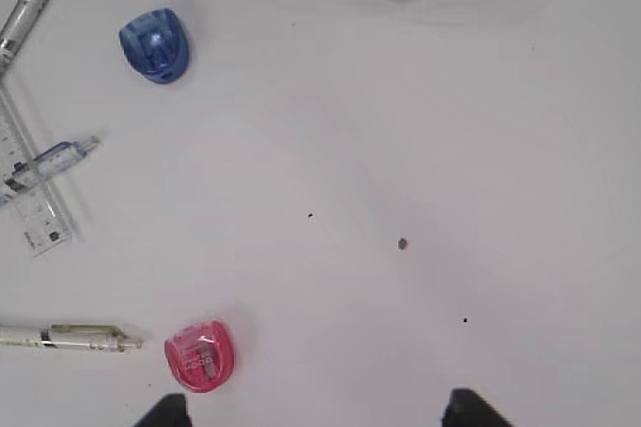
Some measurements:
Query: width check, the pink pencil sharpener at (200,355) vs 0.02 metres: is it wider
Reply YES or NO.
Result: YES
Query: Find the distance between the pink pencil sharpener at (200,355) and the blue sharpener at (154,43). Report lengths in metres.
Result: Approximately 0.190 metres
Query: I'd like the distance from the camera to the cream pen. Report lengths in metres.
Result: Approximately 0.393 metres
